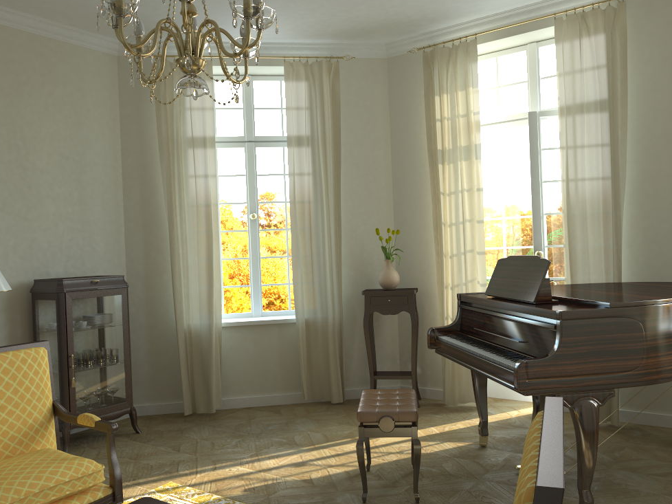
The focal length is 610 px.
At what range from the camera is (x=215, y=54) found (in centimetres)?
602

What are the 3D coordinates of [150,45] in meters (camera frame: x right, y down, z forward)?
(-0.76, -0.84, 2.48)

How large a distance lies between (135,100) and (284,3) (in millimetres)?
1834

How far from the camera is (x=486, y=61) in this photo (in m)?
6.03

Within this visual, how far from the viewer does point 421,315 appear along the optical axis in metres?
6.16

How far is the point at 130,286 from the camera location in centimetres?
589

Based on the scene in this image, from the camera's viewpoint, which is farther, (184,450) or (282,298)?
(282,298)

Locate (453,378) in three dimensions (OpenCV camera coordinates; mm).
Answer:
(1107, 1188, 5727)

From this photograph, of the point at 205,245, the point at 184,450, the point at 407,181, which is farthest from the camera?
the point at 407,181

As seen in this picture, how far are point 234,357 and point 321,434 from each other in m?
1.42

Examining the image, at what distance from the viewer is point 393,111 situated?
6.30m

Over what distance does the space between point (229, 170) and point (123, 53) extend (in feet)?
4.94

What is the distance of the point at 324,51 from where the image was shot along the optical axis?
6.17 meters

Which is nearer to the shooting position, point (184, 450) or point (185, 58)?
point (185, 58)

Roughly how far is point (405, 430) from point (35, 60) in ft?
14.3

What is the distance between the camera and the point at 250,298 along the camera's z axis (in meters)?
6.40

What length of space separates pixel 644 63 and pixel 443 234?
218cm

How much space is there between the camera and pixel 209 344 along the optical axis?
18.8 ft

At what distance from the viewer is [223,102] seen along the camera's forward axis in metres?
6.36

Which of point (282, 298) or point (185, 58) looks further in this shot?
point (282, 298)

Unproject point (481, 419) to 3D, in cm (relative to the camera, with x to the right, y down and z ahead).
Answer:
(109, 125, 457)

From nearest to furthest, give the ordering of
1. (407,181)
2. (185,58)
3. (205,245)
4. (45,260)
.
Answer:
(185,58), (45,260), (205,245), (407,181)

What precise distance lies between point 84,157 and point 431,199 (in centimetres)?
331
